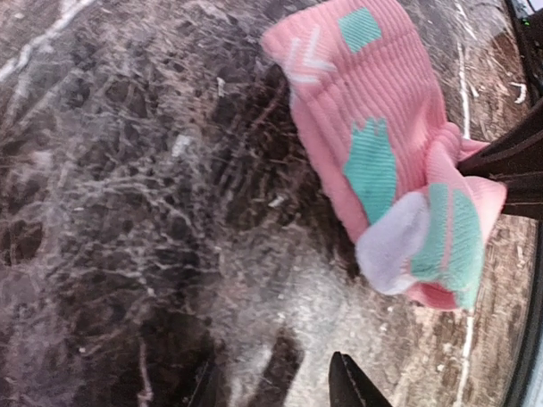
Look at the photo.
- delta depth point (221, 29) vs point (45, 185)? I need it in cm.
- 3.2cm behind.
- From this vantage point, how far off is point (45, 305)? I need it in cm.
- 7.9cm.
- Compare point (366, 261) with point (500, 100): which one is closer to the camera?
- Point (366, 261), it seems.
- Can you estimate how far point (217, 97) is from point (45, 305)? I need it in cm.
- The distance is about 9.9cm.
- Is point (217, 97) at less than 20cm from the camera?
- Yes.
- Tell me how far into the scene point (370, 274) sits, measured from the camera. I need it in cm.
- Close to 10.6cm.
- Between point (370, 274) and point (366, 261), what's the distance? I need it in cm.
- About 0.5cm, straight-line.
